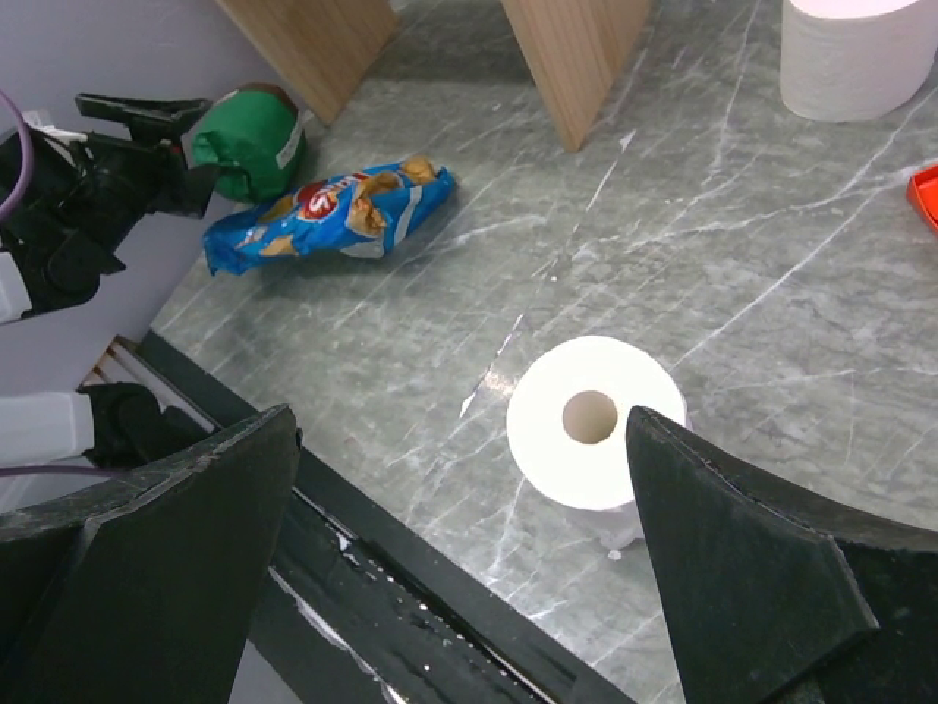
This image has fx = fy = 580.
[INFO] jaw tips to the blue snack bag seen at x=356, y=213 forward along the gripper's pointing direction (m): 0.347
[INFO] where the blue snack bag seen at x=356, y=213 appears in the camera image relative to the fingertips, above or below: above
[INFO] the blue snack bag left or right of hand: left
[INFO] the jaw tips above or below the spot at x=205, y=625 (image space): above
